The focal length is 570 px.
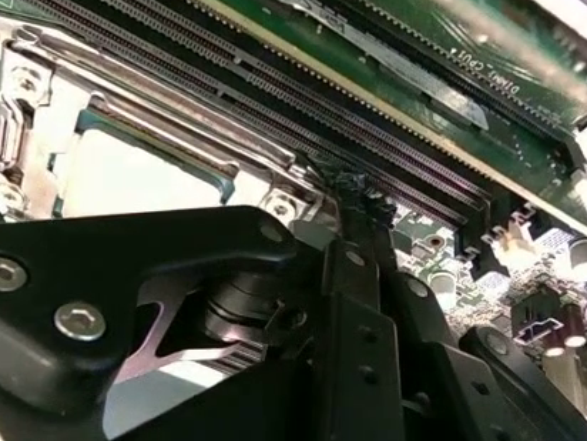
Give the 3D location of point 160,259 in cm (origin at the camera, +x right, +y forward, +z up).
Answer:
(-2.2, 9.2, -0.6)

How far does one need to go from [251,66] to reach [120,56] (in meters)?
0.03

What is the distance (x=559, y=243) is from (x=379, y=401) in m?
0.08

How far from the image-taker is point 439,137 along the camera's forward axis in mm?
96

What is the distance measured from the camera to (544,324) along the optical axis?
0.537 feet

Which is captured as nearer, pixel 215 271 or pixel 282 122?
pixel 215 271

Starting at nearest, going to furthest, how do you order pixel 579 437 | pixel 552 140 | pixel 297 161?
pixel 579 437 → pixel 552 140 → pixel 297 161

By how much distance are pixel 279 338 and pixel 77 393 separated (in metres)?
0.04

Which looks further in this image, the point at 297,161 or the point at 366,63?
the point at 297,161

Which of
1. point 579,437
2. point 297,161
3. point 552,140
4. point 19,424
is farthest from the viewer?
point 297,161

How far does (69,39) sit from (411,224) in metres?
0.10

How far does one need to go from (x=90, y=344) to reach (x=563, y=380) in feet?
0.52

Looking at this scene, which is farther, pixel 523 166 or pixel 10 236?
pixel 523 166

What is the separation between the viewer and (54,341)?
6.9 cm

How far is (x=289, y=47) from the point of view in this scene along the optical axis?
0.293 ft

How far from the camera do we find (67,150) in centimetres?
15.0

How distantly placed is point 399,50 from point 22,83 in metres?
0.09

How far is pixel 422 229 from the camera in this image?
160 millimetres

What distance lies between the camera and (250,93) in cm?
13.3

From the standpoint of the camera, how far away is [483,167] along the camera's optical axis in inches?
3.89

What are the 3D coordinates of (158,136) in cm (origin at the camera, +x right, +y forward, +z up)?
(-3.4, 14.5, 2.1)

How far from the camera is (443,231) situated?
160 millimetres

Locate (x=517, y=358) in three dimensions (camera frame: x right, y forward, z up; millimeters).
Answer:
(46, 114, -28)
